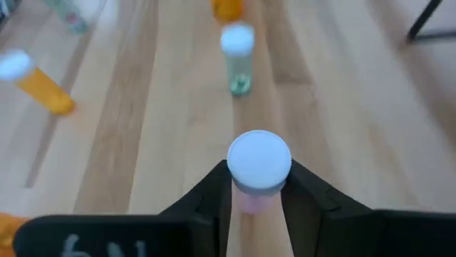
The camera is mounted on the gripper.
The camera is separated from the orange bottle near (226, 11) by 0.283 m.
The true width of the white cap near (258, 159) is 0.027 m.
